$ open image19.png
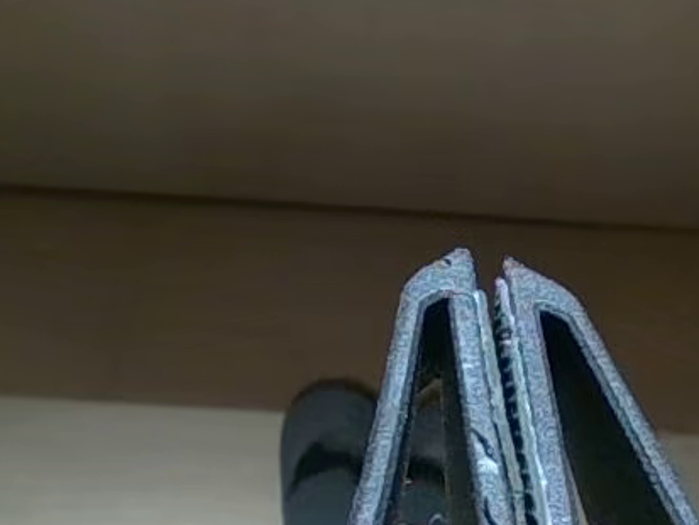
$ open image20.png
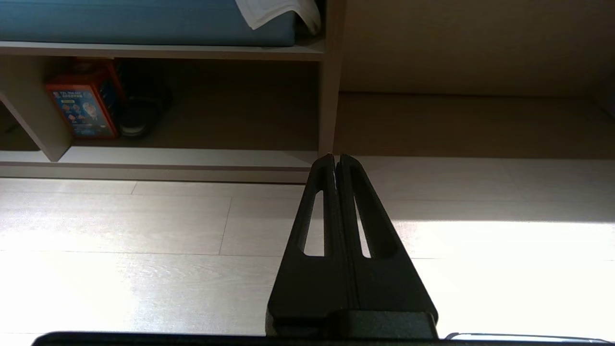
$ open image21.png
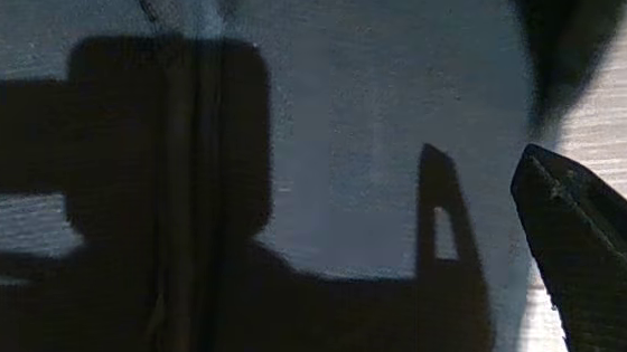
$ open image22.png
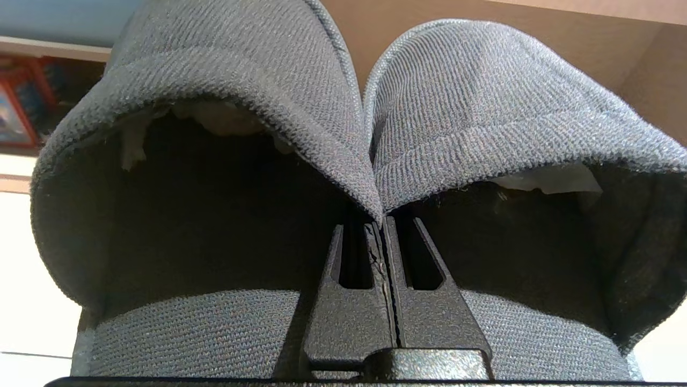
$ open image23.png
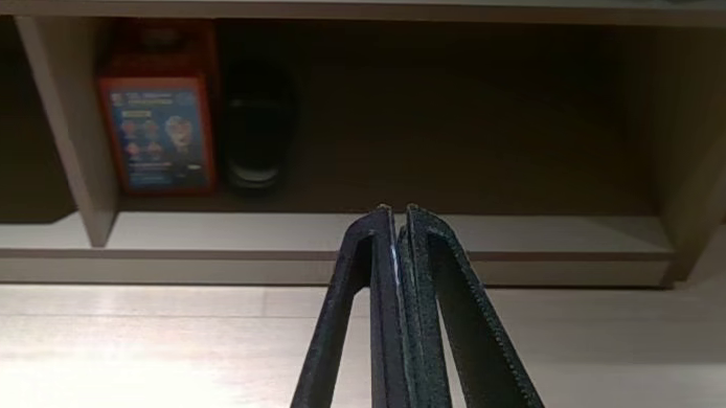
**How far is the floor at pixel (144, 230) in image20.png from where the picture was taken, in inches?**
33.6 in

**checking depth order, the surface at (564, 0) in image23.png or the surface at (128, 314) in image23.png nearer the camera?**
the surface at (564, 0) in image23.png

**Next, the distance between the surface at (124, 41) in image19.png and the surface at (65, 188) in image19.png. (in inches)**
9.1 in

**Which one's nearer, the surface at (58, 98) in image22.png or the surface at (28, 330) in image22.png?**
the surface at (28, 330) in image22.png

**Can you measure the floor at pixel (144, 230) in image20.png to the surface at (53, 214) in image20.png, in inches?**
11.3 in

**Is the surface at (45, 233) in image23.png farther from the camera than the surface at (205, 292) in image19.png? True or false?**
false

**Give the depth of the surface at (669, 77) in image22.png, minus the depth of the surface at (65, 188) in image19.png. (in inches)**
-16.0 in

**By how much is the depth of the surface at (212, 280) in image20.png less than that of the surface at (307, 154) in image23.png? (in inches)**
11.5 in

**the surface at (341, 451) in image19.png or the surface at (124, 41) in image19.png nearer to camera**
the surface at (341, 451) in image19.png

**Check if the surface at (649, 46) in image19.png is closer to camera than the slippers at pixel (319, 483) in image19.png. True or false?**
false

